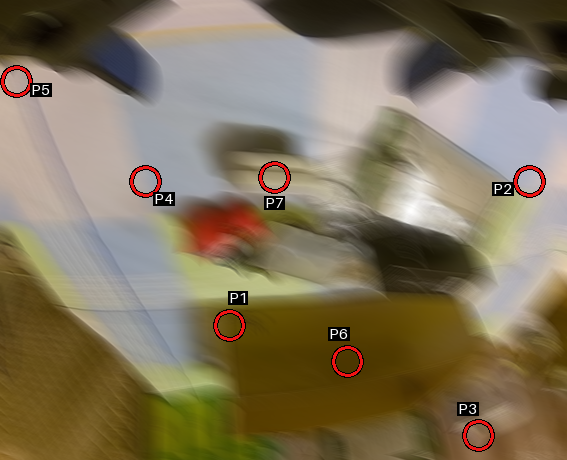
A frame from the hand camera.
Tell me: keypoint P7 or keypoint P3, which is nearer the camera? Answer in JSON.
{"result": "keypoint P7"}
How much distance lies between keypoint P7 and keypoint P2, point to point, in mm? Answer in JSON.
{"result_mm": 323}
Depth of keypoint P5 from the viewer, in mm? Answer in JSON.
{"result_mm": 211}
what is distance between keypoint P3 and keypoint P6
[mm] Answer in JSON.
{"result_mm": 1601}
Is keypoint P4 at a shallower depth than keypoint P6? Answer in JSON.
{"result": true}
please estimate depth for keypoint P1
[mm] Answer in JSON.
{"result_mm": 432}
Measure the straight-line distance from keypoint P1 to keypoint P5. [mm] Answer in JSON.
{"result_mm": 339}
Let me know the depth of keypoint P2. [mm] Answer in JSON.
{"result_mm": 375}
